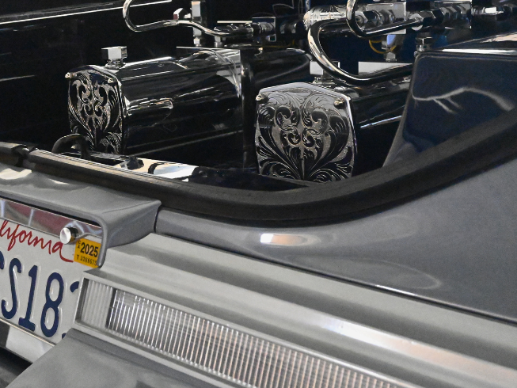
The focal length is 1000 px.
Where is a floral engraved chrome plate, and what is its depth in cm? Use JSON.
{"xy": [305, 133], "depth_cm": 141.6}
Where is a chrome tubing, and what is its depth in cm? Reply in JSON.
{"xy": [166, 23], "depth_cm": 179.2}
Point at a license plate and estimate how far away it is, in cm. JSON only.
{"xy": [19, 265], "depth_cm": 140.6}
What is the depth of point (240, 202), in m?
1.22
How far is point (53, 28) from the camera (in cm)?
185.4
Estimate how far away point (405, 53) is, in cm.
167.7
